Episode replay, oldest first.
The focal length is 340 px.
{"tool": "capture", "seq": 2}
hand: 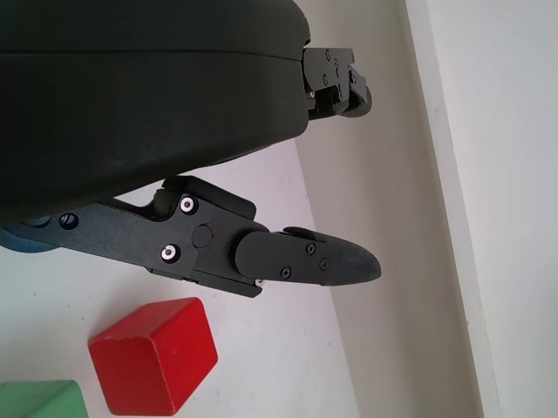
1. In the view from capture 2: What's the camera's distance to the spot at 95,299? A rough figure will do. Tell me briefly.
Depth: 194 millimeters.
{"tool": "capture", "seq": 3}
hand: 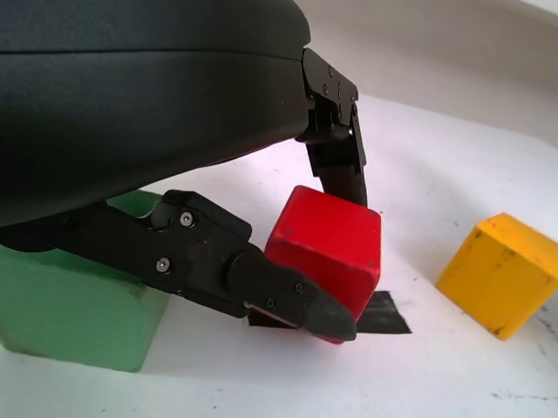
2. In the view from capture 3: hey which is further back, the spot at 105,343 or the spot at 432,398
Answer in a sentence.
The spot at 432,398 sits farther back.
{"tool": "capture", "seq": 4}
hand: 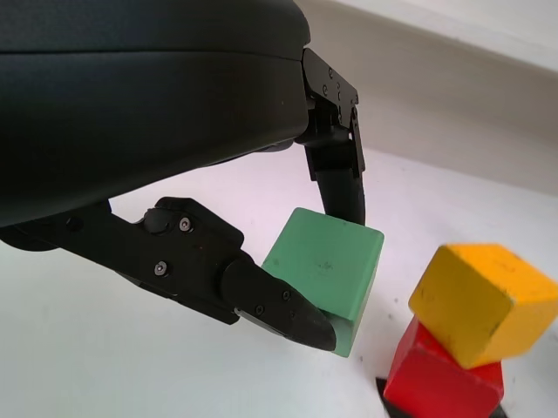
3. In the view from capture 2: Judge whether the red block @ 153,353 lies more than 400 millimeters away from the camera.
nope
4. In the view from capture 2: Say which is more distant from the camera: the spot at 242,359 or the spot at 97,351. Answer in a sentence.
My answer is the spot at 242,359.
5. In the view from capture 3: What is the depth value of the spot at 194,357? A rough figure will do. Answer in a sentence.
It's roughly 133 millimeters from the lens.
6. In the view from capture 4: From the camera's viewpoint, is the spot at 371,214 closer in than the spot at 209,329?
nope
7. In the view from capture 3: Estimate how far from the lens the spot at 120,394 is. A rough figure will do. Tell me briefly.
116 millimeters.
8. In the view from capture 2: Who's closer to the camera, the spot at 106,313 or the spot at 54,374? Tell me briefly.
The spot at 54,374, I think.
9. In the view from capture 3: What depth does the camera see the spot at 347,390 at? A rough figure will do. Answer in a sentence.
The camera is 139 millimeters from the spot at 347,390.
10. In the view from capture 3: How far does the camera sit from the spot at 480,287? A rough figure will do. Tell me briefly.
186 millimeters.
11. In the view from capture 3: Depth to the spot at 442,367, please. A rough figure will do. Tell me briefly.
Close to 161 millimeters.
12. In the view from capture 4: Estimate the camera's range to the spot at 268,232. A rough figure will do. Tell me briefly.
301 millimeters from the camera.
